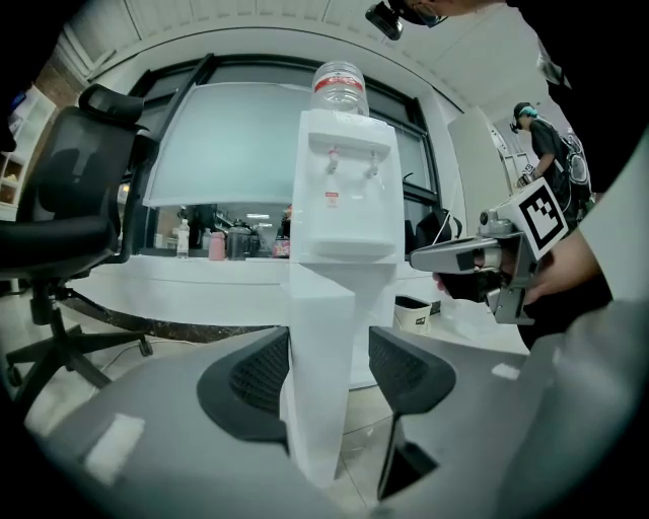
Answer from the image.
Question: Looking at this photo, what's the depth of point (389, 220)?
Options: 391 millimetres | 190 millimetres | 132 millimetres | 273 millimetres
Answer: 391 millimetres

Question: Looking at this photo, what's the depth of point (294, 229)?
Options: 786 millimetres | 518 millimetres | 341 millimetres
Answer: 341 millimetres

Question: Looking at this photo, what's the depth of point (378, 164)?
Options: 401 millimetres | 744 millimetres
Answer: 401 millimetres

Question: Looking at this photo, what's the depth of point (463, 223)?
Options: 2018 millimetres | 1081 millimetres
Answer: 1081 millimetres

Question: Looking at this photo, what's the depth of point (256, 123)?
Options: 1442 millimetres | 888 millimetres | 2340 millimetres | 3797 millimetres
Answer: 888 millimetres

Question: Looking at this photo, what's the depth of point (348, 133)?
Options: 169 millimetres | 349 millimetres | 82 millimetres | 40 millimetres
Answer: 349 millimetres

